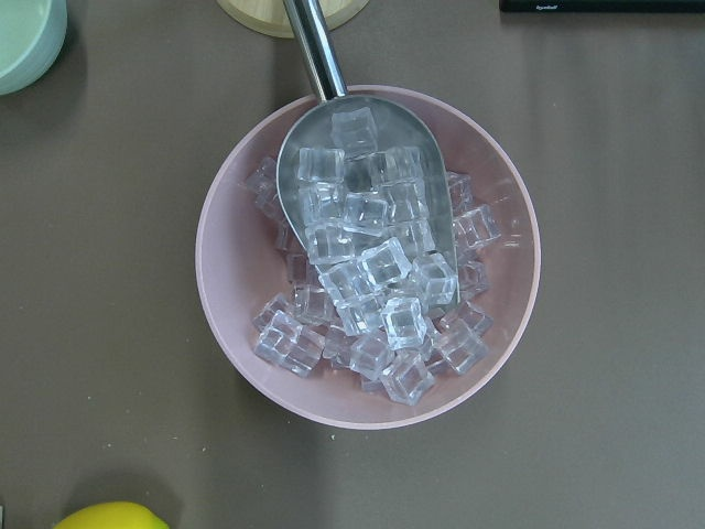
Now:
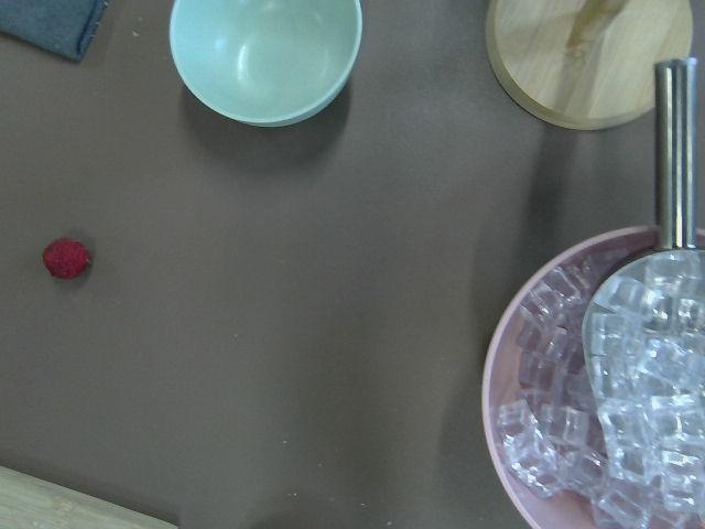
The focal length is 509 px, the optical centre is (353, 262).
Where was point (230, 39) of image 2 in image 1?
out of view
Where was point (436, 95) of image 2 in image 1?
[167, 33]
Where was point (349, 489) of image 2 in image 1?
[160, 427]
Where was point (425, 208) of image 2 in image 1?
[178, 142]
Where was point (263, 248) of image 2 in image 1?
[31, 216]
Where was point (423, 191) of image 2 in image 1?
[173, 126]
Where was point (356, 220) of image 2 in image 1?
[115, 169]
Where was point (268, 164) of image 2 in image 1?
[20, 134]
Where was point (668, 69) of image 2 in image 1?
out of view
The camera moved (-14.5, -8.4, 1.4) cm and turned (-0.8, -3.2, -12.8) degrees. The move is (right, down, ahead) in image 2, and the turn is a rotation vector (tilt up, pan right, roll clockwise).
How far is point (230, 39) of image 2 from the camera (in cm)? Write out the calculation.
Same point in image 1: out of view, so can't triangulate
Estimated depth ≈ 39.2 cm
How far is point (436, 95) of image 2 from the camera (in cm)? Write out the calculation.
Same point in image 1: (167, 33)
Lens distortion: small
Without the rotation = (167, 33) rotated by (0.8, 3.2, 12.8) degrees = (252, -4)
Parallax in x = 252 − 436 = -184 px
Pixels from centre = 252 − 353 = -101 px
Depth = (focal length × move right − pixels from centre × move ahead) / parallax = (509 × (-14.5) − (-101) × 1.4) / (-184) = (-7380.5 − (-141.4)) / (-184) = -7239.1 / (-184) = 39.3 cm
